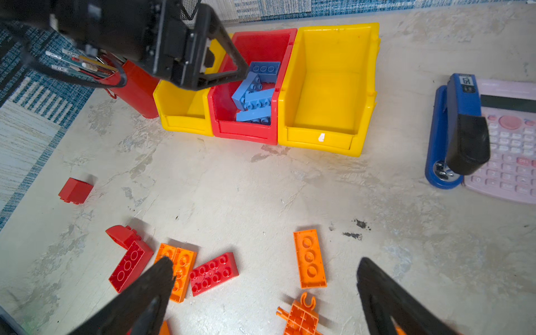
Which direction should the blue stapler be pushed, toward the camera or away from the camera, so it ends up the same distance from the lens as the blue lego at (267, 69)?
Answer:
Away from the camera.
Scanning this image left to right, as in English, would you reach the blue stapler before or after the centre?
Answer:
After.
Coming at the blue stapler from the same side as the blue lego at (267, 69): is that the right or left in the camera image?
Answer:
Left.
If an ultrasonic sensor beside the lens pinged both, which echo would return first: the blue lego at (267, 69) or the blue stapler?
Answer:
The blue stapler.
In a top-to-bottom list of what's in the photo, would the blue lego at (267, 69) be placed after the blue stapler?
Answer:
No.
